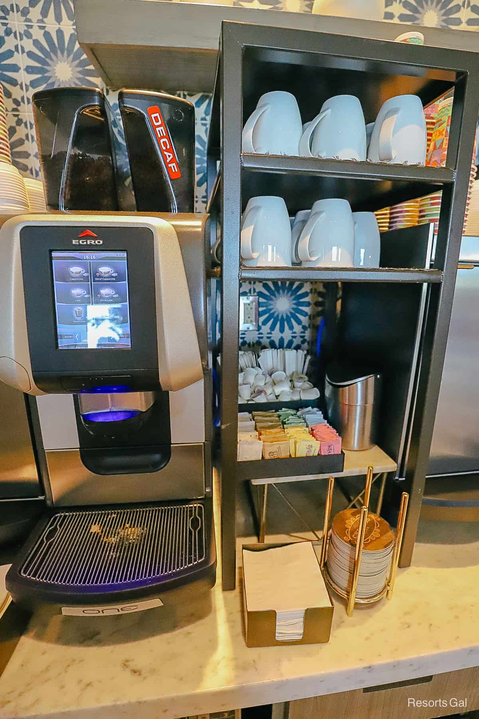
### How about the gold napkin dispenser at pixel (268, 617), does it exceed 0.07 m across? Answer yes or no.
yes

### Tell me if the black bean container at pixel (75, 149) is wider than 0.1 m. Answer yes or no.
yes

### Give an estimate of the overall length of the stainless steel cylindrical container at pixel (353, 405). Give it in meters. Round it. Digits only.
0.17

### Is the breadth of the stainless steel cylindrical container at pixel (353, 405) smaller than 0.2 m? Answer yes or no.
yes

